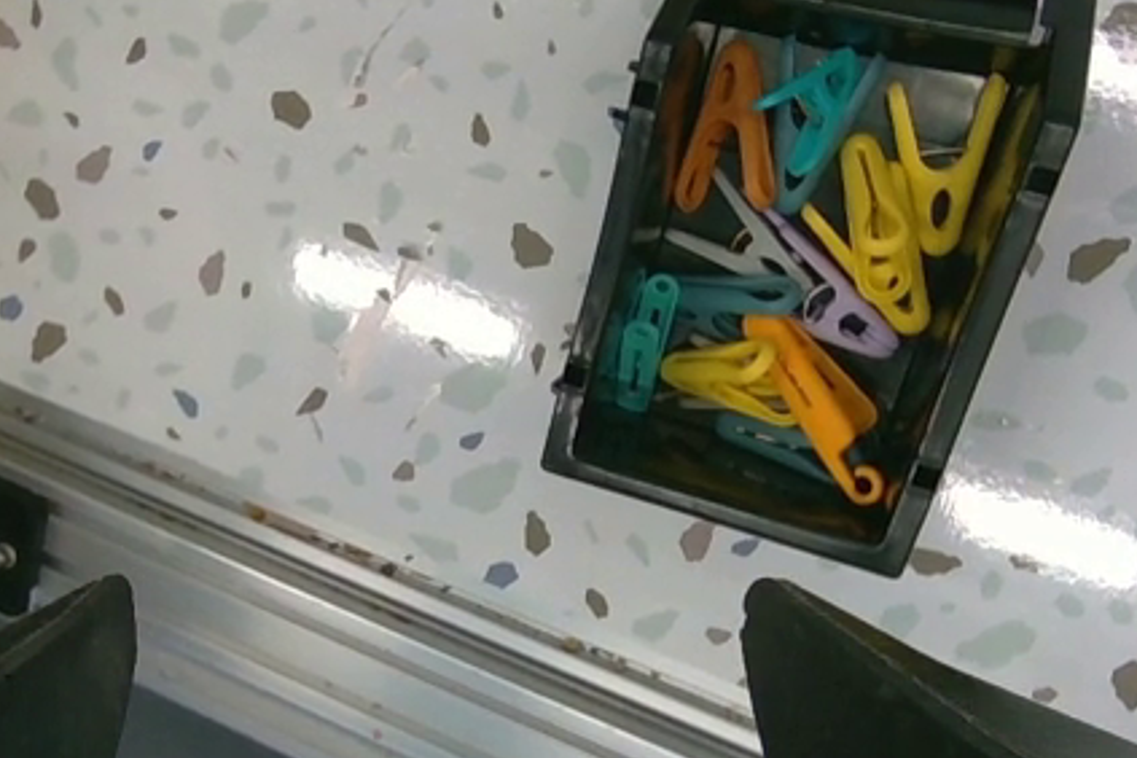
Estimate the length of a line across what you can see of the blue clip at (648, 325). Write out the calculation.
True size ~ 5.0 cm
Opposite edges: (626, 406), (662, 274)
Size in the image = sqrt((662 - 626)**2 + (406 - 274)**2) = 137 px
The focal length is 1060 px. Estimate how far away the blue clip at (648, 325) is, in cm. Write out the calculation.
Depth = focal length * true size / size in the image = 1060 * 5.0 / 137 = 38.7 cm
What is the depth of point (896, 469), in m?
0.338
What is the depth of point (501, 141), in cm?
41.1
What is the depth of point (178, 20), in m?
0.443
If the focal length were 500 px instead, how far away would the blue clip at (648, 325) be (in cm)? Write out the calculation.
Depth = focal length * true size / size in the image = 500 * 5.0 / 137 = 18.2 cm
